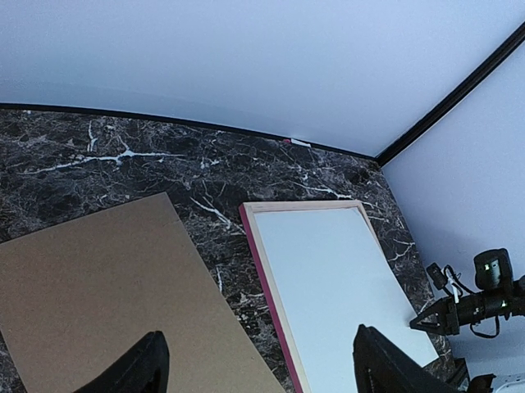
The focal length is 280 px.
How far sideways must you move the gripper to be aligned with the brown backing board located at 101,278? 205 millimeters left.
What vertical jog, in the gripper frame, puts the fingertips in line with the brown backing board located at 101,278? 140 millimeters down.
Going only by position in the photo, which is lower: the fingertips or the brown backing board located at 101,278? The fingertips.
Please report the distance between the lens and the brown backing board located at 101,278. ~320 millimeters.
